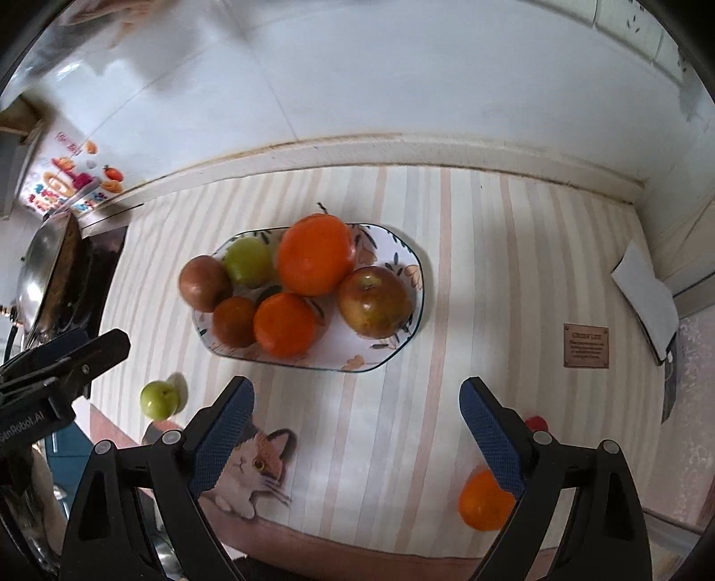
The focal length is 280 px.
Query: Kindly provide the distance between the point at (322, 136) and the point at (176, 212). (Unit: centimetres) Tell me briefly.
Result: 30.7 cm
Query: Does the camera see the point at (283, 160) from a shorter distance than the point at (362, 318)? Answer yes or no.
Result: no
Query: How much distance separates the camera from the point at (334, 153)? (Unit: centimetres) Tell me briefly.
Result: Roughly 33.7 cm from the viewpoint.
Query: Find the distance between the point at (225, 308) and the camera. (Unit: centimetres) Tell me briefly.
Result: Around 25.9 cm.
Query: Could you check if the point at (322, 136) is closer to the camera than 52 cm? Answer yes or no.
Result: yes
